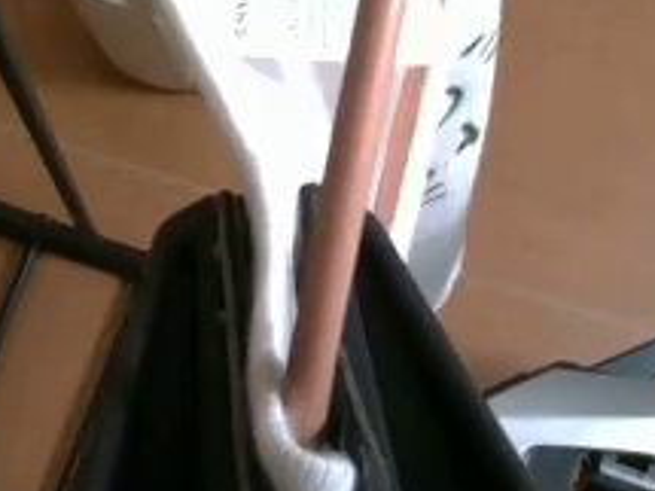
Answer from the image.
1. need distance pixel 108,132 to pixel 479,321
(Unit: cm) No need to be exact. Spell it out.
sixty centimetres
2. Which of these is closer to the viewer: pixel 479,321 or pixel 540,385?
pixel 540,385
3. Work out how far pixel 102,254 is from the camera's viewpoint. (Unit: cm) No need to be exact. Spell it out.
one hundred thirty-four centimetres
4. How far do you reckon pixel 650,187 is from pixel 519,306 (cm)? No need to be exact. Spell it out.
twenty-six centimetres
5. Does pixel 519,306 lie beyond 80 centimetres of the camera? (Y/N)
Y
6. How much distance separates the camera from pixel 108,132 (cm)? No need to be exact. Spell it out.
one hundred forty-five centimetres
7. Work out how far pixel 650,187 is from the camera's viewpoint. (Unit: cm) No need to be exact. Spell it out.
one hundred forty-five centimetres
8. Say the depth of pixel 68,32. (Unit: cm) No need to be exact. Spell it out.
one hundred fifty centimetres
